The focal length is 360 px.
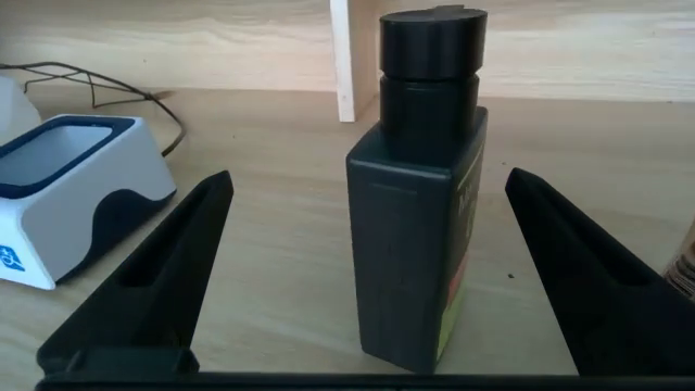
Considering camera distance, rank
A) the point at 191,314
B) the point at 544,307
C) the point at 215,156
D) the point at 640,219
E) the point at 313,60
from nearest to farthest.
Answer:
the point at 191,314, the point at 544,307, the point at 640,219, the point at 215,156, the point at 313,60

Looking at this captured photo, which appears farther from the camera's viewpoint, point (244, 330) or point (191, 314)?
point (244, 330)

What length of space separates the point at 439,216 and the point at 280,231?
0.517ft

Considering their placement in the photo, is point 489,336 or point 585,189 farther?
point 585,189

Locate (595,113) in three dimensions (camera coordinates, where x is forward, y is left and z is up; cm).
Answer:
(35.4, -25.1, 8.3)

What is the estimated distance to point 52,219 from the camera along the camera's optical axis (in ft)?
0.665

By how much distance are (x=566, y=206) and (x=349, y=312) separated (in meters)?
0.120

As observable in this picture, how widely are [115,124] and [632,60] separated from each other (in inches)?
18.59

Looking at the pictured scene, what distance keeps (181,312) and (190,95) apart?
0.535m

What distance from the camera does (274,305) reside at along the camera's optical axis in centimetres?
19.1

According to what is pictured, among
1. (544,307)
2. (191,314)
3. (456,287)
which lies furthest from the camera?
(544,307)

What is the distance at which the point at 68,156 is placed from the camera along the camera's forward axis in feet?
0.896

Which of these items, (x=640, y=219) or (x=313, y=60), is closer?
(x=640, y=219)

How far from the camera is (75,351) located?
0.061 meters

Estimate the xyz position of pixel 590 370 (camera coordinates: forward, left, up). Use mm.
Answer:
(79, -54, -39)

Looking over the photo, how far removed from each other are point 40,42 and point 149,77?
0.794ft

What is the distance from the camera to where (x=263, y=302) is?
0.194 metres

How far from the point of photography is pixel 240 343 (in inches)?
6.80

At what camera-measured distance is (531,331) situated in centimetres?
16.6

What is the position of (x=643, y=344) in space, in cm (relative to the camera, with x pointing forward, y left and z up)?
(6.6, -5.5, -2.8)

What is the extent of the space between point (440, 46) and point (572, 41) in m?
0.355

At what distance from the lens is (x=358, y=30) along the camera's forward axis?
37.8cm

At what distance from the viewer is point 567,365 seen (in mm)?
152
